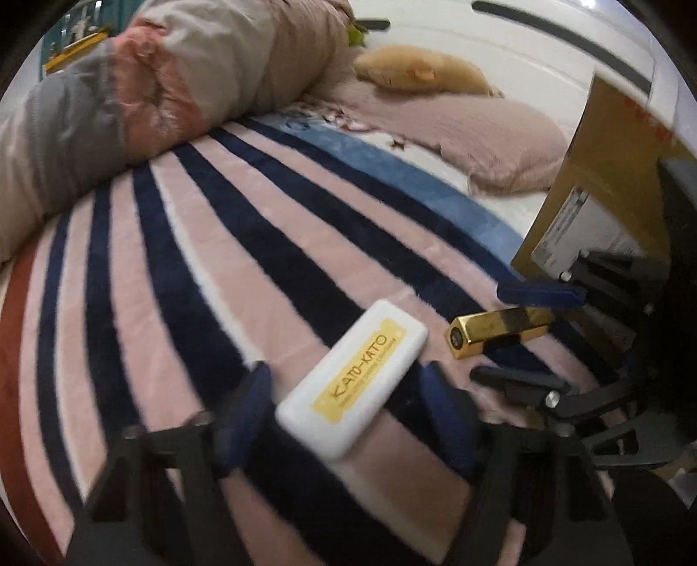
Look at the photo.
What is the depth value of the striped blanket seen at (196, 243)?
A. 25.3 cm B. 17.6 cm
B.
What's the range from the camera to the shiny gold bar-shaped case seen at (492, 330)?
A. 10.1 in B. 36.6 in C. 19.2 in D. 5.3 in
D.
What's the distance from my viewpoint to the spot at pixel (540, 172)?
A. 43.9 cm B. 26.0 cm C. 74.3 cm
B.
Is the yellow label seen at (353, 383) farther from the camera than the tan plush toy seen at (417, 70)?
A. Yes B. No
B.
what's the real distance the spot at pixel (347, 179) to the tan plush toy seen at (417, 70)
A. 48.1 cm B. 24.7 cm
B.
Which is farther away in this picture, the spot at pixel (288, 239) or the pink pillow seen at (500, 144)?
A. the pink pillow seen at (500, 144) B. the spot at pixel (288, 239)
A.
